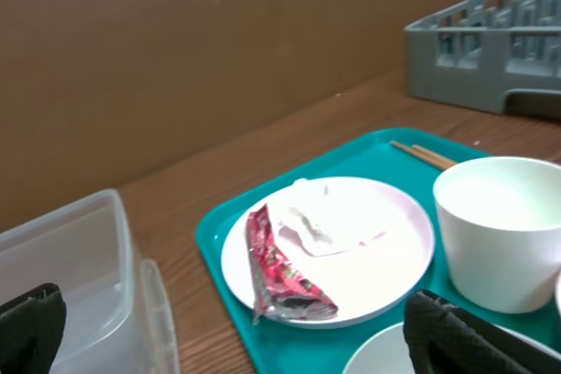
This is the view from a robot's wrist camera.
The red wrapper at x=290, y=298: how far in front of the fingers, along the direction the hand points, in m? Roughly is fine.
0.13
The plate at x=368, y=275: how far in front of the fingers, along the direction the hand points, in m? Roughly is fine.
0.16
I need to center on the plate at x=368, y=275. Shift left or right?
right
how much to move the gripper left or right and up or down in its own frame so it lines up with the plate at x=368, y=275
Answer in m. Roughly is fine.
right: 0.11, down: 0.13
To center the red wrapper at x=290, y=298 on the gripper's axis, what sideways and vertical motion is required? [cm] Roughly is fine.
right: 4, down: 13
